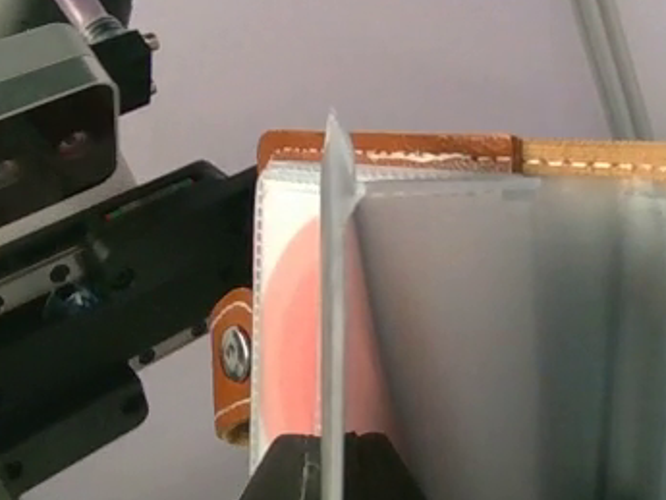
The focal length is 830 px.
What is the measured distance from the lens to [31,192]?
0.207m

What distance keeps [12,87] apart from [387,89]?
602 millimetres

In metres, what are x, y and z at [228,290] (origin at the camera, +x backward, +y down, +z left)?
(-0.266, 0.012, 0.033)

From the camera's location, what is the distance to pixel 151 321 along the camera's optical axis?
260 millimetres

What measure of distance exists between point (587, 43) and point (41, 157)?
742mm

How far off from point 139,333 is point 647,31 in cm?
68.7

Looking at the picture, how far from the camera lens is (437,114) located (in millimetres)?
793

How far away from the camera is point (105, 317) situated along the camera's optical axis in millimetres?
251

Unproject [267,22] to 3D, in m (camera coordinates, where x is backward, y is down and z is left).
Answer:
(-0.700, -0.196, 0.057)

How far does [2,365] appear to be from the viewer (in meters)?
0.239

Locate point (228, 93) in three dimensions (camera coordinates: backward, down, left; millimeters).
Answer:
(-705, -135, 90)

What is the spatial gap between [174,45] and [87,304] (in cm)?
46.8

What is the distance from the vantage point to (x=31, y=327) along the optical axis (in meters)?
0.243

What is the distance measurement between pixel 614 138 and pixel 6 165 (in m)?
0.796

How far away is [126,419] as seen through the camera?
10.26 inches

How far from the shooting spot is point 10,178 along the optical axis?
0.198 metres

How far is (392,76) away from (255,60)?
135mm

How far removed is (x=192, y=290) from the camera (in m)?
0.260
